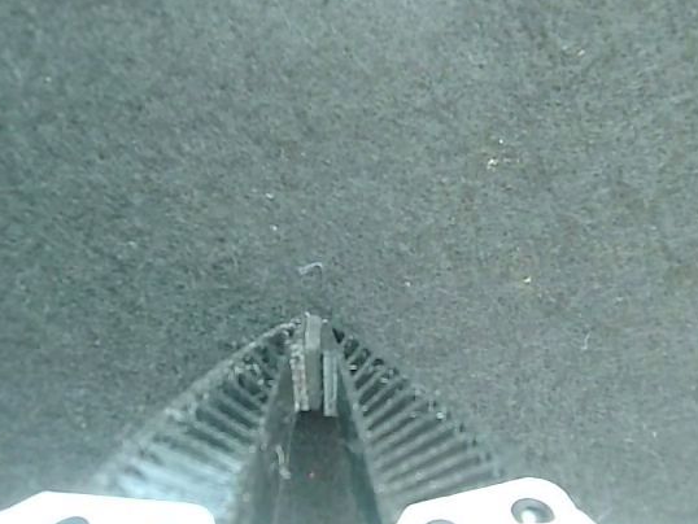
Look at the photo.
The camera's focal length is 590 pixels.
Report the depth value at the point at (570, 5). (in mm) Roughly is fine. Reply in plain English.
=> The distance between the lens and the point at (570, 5) is 121 mm.
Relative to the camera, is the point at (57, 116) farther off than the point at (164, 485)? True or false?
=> True
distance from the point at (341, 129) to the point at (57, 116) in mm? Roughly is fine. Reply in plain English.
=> As the crow flies, the point at (341, 129) to the point at (57, 116) is 59 mm.
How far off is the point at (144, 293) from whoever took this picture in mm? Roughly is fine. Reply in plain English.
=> The z-distance from the camera to the point at (144, 293) is 128 mm.
